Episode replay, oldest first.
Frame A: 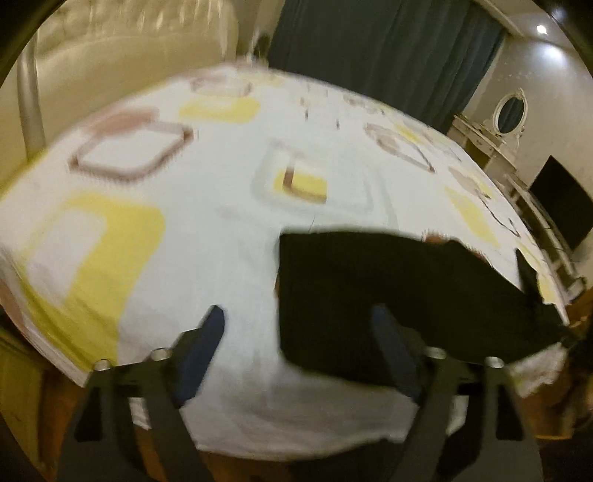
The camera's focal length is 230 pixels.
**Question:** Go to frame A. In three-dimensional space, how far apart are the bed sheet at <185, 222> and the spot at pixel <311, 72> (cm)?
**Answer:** 282.6

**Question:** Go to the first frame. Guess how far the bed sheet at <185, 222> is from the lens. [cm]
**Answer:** 24.1

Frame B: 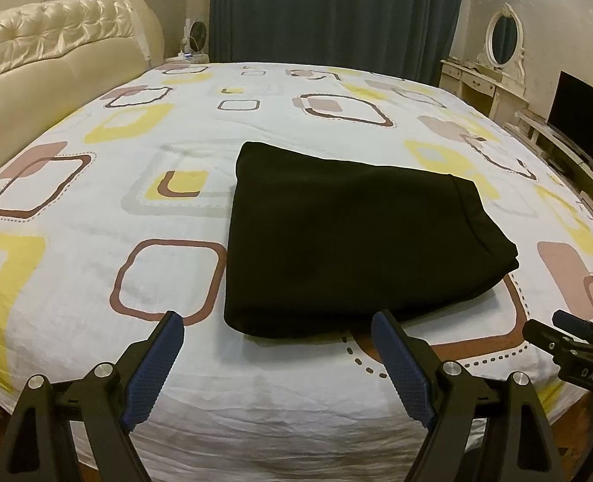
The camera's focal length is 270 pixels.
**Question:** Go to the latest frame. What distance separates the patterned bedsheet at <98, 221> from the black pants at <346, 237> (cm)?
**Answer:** 30.0

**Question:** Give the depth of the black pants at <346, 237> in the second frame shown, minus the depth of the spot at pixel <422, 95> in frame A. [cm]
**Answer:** -192.3

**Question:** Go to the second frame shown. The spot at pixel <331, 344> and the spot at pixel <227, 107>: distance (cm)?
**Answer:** 61.1

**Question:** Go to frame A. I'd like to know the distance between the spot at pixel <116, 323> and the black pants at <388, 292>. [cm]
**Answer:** 27.7

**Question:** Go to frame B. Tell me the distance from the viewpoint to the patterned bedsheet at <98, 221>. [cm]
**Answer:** 28.0

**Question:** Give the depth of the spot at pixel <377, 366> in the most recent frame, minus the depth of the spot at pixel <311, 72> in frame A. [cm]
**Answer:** -194.0

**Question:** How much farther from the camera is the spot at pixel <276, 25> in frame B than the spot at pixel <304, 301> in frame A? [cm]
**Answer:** 189.1

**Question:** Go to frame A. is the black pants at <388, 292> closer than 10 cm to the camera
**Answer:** no

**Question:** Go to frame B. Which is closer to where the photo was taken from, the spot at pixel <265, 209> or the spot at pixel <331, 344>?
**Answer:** spot at pixel <331, 344>

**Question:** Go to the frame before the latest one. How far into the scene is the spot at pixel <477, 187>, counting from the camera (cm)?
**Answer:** 73.0

